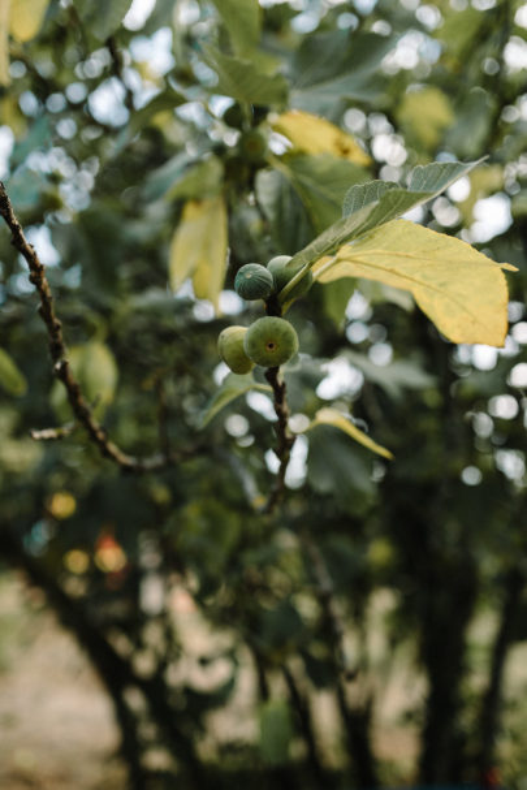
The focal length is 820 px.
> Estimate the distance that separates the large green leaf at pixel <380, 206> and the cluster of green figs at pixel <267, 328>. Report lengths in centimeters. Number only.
9.6
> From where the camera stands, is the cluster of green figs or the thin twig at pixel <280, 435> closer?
cluster of green figs
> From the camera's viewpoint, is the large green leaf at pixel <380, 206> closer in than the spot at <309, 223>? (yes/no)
Yes
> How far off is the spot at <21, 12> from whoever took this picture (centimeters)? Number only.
67.4
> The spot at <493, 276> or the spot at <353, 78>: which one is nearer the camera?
spot at <493, 276>
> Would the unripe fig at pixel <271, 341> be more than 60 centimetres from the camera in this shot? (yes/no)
No
